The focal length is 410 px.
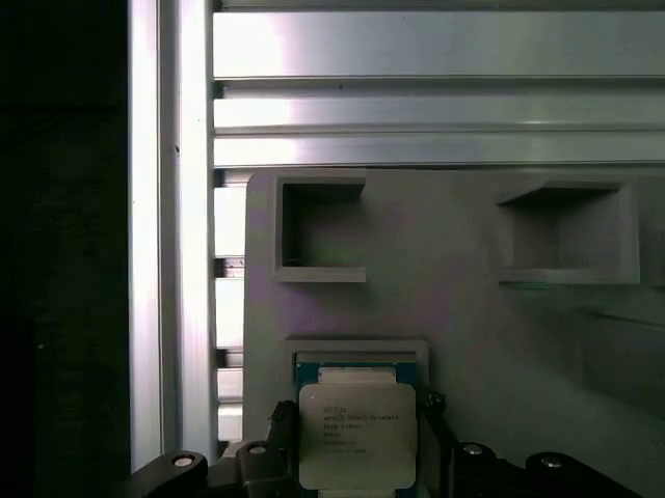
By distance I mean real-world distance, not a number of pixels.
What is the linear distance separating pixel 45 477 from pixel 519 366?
48.28 inches

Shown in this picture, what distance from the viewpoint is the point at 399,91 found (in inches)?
7.36

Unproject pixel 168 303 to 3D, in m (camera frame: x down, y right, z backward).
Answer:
(0.022, -0.072, -0.182)

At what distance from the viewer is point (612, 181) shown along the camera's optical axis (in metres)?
0.14

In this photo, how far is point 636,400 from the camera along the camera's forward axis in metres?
0.14

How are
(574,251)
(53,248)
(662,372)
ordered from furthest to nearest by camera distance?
(53,248) → (574,251) → (662,372)

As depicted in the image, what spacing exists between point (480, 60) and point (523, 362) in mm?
136

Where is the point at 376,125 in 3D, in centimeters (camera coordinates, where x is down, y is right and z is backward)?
(-5.9, 2.1, -18.6)

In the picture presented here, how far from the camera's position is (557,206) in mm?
173

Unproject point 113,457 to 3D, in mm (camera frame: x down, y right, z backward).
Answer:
(493, -529, -991)

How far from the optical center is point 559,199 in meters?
0.16

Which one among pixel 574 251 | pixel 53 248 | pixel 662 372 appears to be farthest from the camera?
pixel 53 248

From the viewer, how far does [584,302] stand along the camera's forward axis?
178 millimetres

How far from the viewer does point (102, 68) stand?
1.00m

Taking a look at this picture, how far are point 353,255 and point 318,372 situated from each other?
5.2 centimetres

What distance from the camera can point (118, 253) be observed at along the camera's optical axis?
100.3cm

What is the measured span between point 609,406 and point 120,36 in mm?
1209

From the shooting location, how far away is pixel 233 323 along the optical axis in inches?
7.13

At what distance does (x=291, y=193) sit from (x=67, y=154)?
109.0cm

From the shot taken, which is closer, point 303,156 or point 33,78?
point 303,156

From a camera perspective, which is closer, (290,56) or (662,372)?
(662,372)

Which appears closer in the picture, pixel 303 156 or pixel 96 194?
pixel 303 156

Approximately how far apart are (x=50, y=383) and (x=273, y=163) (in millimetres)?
1103
